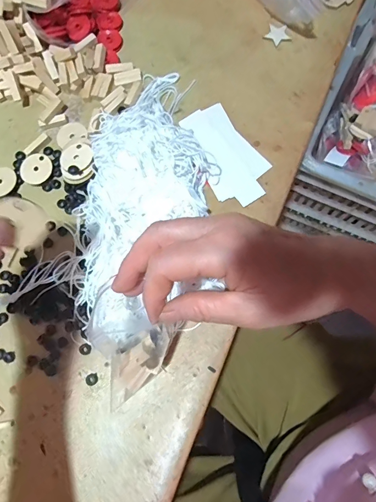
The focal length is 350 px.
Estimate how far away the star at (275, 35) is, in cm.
39.5
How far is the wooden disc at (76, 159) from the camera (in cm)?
36.4
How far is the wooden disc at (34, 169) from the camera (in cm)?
37.6
